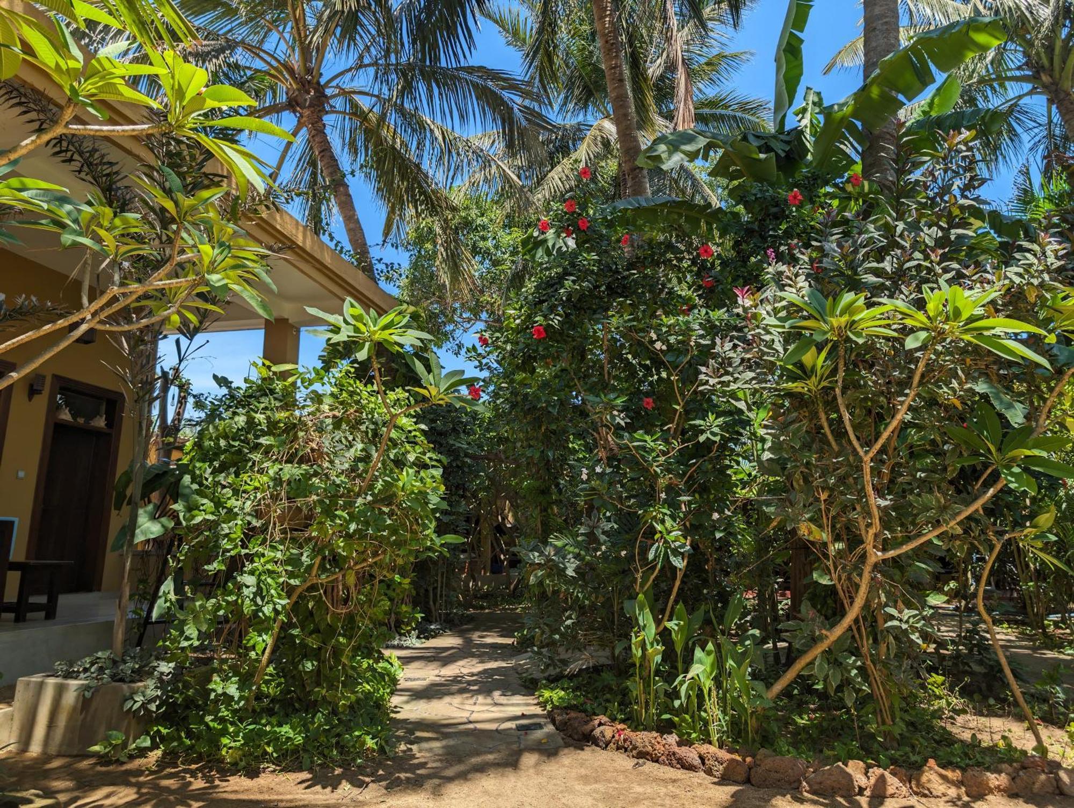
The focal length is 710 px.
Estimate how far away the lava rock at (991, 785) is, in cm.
370.3
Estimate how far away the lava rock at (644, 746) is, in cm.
420.3
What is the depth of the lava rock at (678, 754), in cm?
404.3
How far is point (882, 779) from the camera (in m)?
3.682
